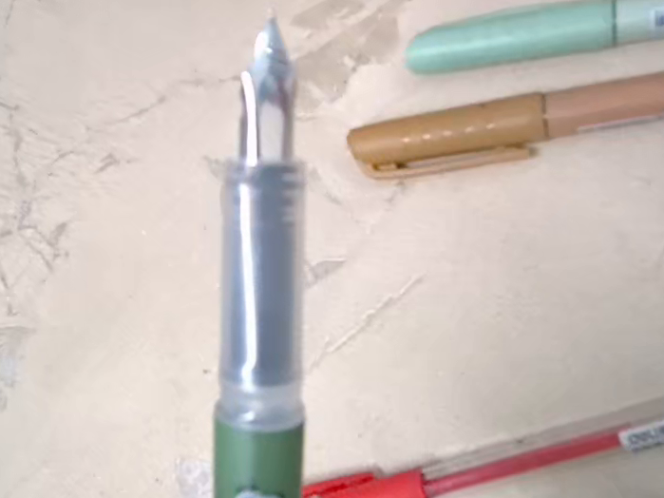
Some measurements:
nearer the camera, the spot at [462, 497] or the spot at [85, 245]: The spot at [462, 497]
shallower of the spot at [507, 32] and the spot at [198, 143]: The spot at [507, 32]
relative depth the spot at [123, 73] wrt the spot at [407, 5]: 5.2 centimeters
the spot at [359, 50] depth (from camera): 23.2 centimeters
